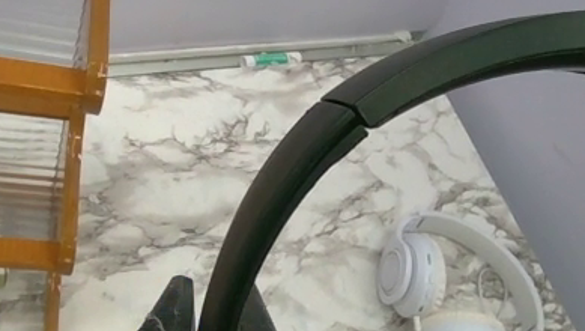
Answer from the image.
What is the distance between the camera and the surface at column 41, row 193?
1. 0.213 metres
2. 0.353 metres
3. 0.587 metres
3
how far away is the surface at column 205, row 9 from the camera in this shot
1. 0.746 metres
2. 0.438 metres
1
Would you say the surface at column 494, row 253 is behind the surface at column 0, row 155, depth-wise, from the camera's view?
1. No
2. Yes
2
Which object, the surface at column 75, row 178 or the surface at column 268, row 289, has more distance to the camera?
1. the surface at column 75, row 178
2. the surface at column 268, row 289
2
